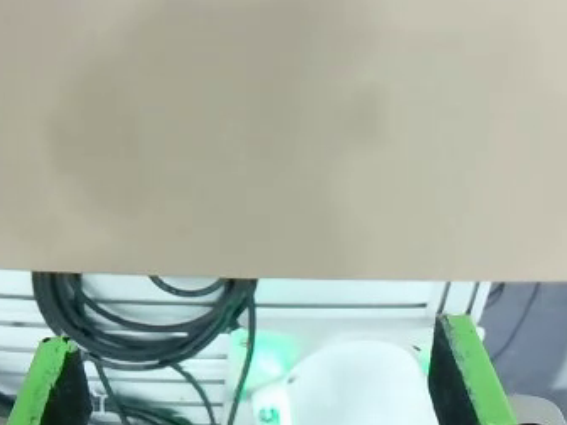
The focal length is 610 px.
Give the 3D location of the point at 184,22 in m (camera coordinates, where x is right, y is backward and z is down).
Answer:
(-0.044, -0.264, -0.086)

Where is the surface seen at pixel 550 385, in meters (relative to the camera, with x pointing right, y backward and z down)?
(0.835, -1.729, 0.536)

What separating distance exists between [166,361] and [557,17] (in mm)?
407

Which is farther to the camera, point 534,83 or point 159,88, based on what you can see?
point 534,83

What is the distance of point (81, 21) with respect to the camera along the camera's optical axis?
257 millimetres

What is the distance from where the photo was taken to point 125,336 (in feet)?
1.677

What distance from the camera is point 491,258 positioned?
1.140ft

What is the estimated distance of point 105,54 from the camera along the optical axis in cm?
26.6

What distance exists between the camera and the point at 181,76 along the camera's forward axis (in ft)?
0.904

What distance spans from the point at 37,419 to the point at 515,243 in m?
0.304

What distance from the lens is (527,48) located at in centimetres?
29.1

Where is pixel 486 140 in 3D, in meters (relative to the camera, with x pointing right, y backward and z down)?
(0.108, -0.312, -0.038)

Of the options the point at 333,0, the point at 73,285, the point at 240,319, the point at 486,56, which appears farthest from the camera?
the point at 240,319

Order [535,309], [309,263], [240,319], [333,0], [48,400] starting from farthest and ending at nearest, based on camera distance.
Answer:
[535,309]
[240,319]
[309,263]
[333,0]
[48,400]

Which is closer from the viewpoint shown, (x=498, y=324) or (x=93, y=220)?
(x=93, y=220)

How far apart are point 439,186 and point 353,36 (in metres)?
0.095

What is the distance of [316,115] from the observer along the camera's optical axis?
294 mm

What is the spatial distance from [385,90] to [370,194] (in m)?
0.057

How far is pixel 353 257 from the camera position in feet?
1.094

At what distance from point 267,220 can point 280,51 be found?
0.088 metres

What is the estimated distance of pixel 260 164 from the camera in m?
0.301

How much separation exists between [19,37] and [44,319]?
0.301 m

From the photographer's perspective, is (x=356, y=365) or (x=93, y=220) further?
(x=356, y=365)
